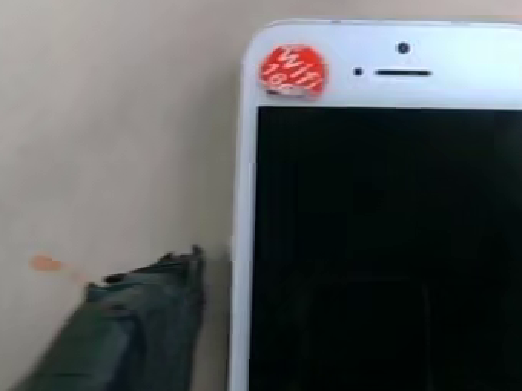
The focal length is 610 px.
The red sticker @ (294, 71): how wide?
1.1 centimeters.
